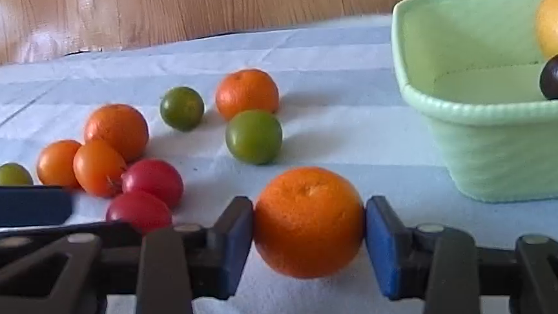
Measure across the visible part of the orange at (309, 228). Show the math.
Real size ~ 3.3 cm
Edge pixels: (309, 167), (309, 278)
Size in pixels = 278 - 167 = 111 px
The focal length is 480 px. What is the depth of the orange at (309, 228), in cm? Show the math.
Distance = focal length * real size / size in pixels = 480 * 3.3 / 111 = 14.3 cm
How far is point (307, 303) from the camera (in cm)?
16.1
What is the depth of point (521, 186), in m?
0.175
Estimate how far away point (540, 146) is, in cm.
15.8
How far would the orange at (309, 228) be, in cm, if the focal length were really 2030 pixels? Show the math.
Distance = focal length * real size / size in pixels = 2030 * 3.3 / 111 = 60.4 cm
